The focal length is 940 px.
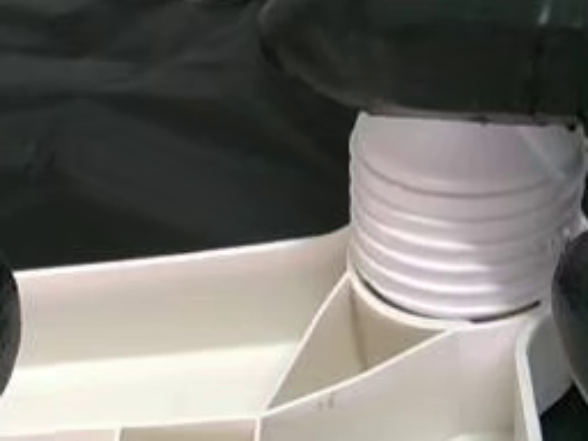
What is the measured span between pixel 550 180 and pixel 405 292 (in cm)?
3.9

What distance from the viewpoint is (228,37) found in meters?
0.378

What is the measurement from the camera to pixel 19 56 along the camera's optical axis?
0.402 m

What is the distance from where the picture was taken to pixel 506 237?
197 mm

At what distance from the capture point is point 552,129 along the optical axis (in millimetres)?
187

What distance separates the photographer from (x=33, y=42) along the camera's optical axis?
0.409 meters

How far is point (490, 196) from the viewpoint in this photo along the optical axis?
0.632 ft

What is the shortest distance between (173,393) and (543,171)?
0.347ft

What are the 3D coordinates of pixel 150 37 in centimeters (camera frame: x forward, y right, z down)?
(39.2, -6.2, -7.8)

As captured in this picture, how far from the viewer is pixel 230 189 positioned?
1.011ft

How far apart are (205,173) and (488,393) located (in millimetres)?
142

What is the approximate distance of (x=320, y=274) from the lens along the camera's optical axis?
9.18 inches

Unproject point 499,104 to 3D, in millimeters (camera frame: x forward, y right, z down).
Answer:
(153, 33, -19)

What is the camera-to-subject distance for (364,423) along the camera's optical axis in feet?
0.665

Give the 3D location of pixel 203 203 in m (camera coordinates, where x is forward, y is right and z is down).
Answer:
(0.306, -0.030, -0.006)
